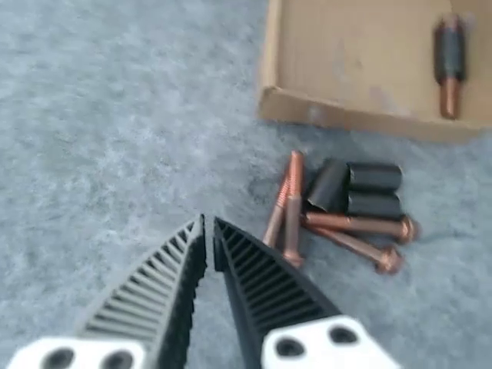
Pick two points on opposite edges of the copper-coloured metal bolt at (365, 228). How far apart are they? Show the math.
Actual span ≈ 6.5 cm
Edges: (308, 226), (418, 230)
Apparent span = sqrt((418 - 308)^2 + (230 - 226)^2) = 110 px
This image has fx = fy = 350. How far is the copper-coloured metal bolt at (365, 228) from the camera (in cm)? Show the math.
Depth = focal length * actual span / apparent span = 350 * 6.5 / 110 = 20.7 cm
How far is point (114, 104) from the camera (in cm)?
21.4
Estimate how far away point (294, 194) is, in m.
0.201
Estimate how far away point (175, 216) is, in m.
0.205
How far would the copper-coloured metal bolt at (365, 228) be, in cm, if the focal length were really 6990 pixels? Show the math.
Depth = focal length * actual span / apparent span = 6990 * 6.5 / 110 = 413.0 cm
